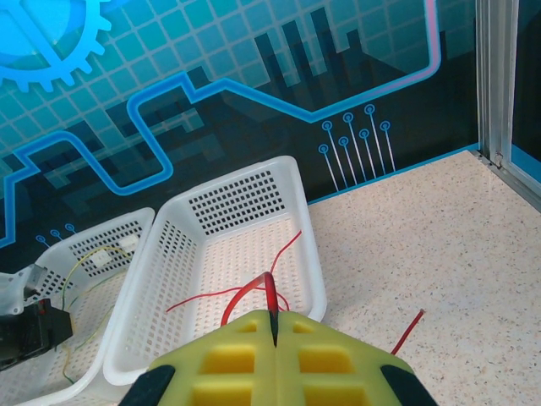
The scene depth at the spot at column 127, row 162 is 581 mm.
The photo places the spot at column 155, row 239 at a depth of 537 mm.
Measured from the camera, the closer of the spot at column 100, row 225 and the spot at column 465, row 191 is the spot at column 465, row 191.
